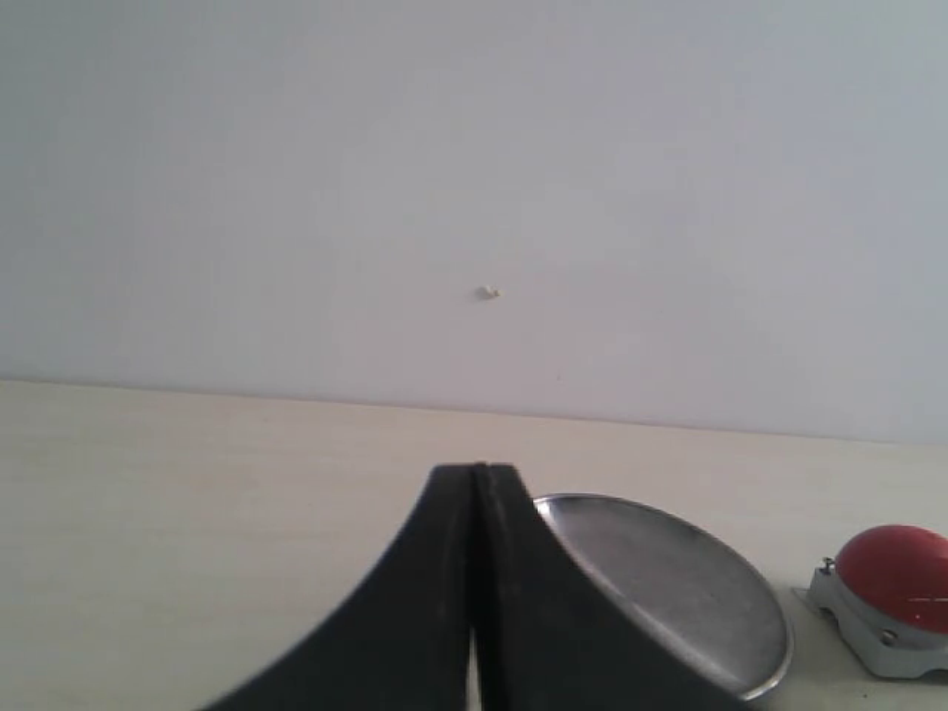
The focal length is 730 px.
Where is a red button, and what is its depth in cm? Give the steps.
Position in the image: (893, 566)
Edge pixels: (891, 526), (891, 616)
Apparent size = 616 − 526 = 90 px
Real size ≈ 6.1 cm
Distance from the camera = focal length × real size / apparent size = 730 × 6.1 / 90 = 49.5 cm
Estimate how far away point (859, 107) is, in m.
0.669
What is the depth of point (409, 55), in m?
0.597
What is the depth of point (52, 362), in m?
0.652
